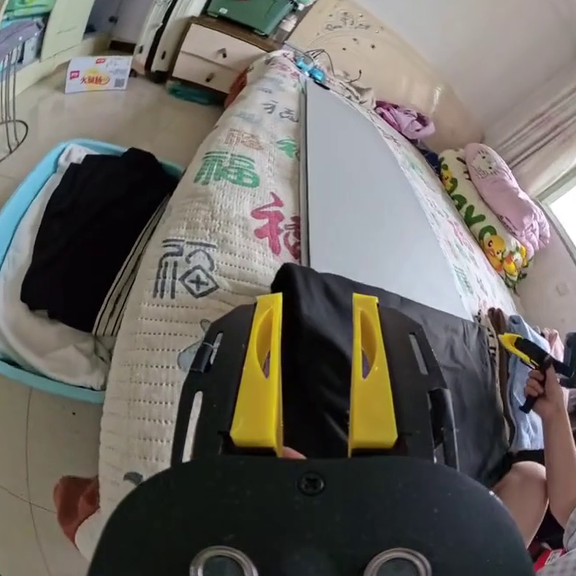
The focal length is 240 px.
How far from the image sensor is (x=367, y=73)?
1485 millimetres

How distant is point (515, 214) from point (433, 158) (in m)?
0.931

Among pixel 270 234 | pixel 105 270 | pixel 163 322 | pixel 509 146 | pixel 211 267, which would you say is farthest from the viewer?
pixel 509 146

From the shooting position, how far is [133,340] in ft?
0.677

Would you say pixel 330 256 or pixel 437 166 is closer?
pixel 330 256

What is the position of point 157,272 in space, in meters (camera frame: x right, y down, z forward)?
(-0.142, -0.017, 0.246)

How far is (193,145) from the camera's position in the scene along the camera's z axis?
1.184 metres

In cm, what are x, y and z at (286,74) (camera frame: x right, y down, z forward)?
(-4.1, -102.4, 91.3)

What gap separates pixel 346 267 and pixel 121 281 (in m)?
0.426

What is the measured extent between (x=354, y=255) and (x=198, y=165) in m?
0.304

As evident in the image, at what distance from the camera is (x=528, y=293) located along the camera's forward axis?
133.3 cm

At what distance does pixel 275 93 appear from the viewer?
703 mm

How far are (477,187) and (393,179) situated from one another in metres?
1.197

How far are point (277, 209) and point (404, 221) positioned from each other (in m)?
0.402

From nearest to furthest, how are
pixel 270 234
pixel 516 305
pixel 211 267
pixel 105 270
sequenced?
pixel 211 267
pixel 270 234
pixel 105 270
pixel 516 305

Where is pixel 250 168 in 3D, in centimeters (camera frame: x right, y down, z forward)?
(-6.8, -20.4, 39.1)

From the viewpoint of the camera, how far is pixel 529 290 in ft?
4.358

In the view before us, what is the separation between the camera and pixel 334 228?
39.4cm

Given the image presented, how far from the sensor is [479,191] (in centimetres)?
130.0

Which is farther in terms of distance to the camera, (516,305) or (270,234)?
(516,305)

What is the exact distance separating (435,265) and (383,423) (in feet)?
2.040

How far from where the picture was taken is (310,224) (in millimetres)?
367
